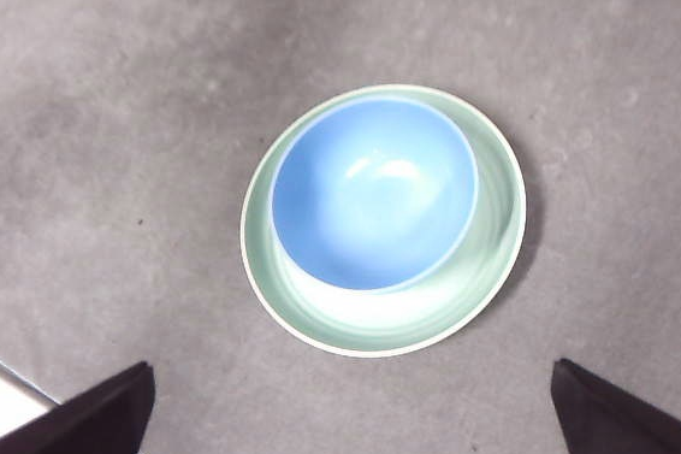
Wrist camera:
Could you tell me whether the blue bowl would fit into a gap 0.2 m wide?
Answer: Yes.
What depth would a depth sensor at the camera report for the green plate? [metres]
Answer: 0.38 m.
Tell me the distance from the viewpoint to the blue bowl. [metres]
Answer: 0.41 m.
